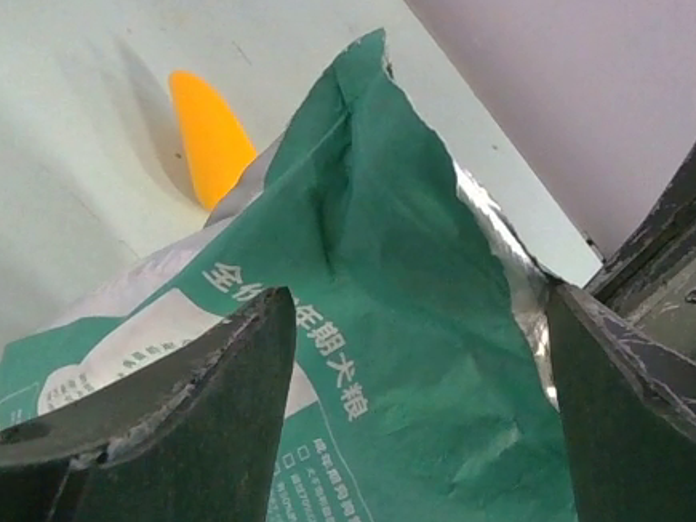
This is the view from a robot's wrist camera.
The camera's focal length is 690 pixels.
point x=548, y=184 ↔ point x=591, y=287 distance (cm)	70
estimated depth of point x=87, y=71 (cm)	53
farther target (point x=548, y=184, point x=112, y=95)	point x=548, y=184
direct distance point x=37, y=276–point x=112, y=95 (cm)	15
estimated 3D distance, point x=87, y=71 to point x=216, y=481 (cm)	49
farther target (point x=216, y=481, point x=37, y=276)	point x=37, y=276
